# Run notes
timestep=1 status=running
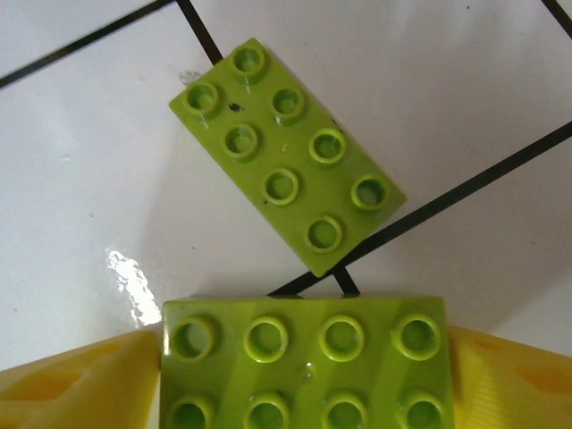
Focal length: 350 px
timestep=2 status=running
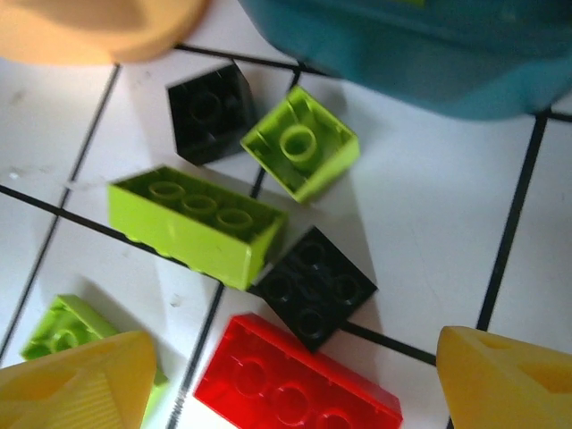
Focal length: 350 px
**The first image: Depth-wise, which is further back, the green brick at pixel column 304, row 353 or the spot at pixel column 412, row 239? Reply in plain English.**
Probably the spot at pixel column 412, row 239.

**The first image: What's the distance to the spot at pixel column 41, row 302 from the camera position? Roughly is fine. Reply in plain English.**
4 in or so.

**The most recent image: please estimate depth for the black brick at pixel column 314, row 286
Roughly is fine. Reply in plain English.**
It's roughly 5 in from the lens.

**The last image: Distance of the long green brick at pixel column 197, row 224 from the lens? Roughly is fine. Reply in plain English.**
It's 5 in away.

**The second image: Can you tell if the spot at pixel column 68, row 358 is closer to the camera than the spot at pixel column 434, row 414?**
yes

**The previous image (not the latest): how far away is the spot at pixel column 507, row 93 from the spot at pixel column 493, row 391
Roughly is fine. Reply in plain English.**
The distance is about 3 in.

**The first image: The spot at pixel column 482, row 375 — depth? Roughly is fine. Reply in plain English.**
That's 3 in.

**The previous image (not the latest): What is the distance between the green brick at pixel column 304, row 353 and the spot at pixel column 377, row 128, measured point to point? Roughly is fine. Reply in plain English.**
About 3 in.

